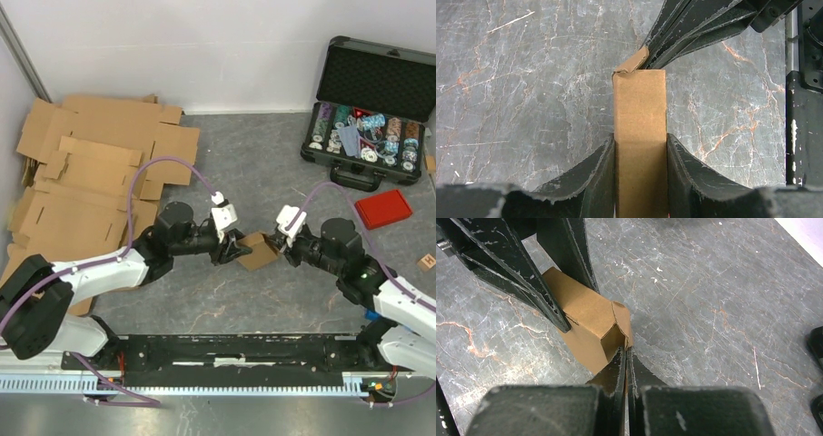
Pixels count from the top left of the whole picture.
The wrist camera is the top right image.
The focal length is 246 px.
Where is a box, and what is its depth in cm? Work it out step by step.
Location: (639, 142)
Endpoints: (614, 138), (666, 137)
Span in the image = √((666 − 614)² + (138 − 137)²) = 52 px
Real span ≈ 2.7 cm
Distance from the camera = focal length × real span / span in the image = 246 × 2.7 / 52 = 12.8 cm
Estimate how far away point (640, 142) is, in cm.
12.7
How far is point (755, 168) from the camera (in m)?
0.28
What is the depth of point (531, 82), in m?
0.30
